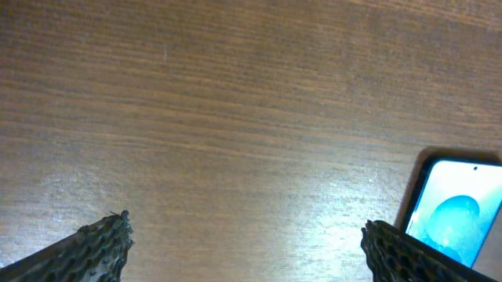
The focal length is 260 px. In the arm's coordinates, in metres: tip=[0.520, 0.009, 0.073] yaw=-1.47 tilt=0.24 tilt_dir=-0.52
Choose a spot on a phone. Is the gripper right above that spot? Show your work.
Phone: pixel (453, 207)
Going straight down, the gripper lands at: (232, 158)
Offset right in the image ~ 0.177 m
Offset up in the image ~ -0.045 m
Image right, in the arm's axes = (cos(yaw), sin(yaw)) = (cos(-1.47), sin(-1.47)) = (0.101, -0.995)
Image up, in the arm's axes = (-sin(yaw), cos(yaw)) = (0.995, 0.101)
Move = offset right * image right + offset up * image up = 0.177 * (0.101, -0.995) + (-0.045) * (0.995, 0.101) = (-0.027, -0.181) m
Goal = tip + move = (0.520, 0.009) + (-0.027, -0.181) = (0.493, -0.172) m
Distance to move = sqrt((-0.027)**2 + (-0.181)**2) = 0.183 m
Lined up (within 0.02 m)? 0.183 >= 0.02, so no
